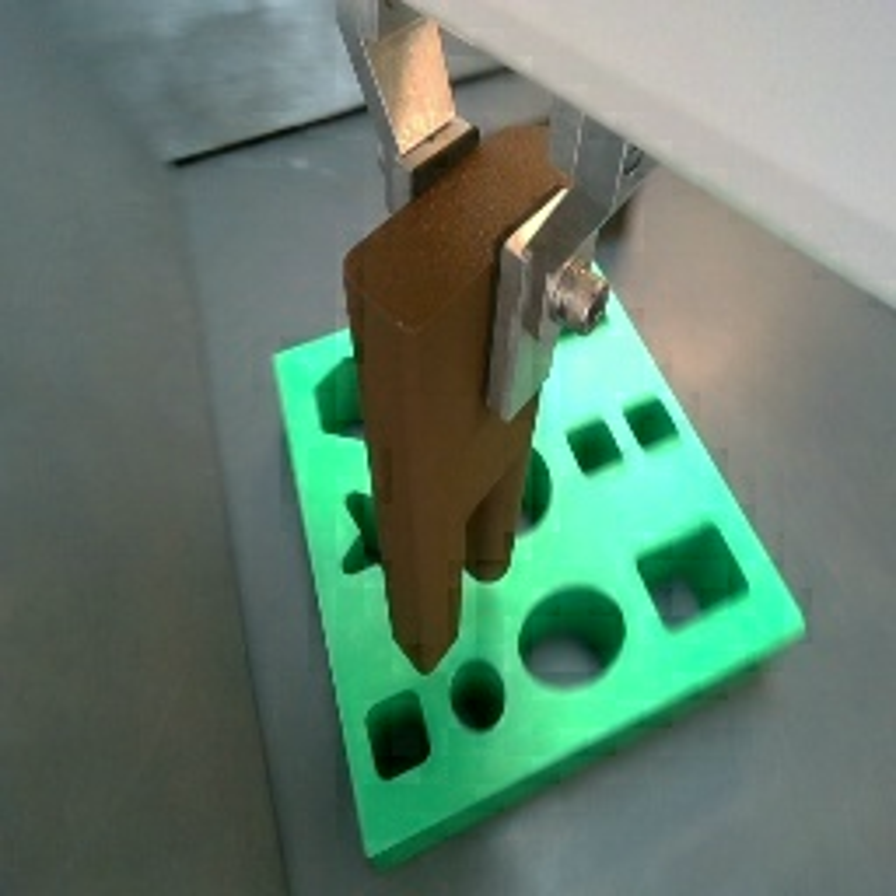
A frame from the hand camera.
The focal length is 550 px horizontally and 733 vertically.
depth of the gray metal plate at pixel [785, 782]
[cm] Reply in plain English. That's 28.6 centimetres.
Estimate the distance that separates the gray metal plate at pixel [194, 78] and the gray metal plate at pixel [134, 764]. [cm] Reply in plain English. About 48.4 centimetres apart.
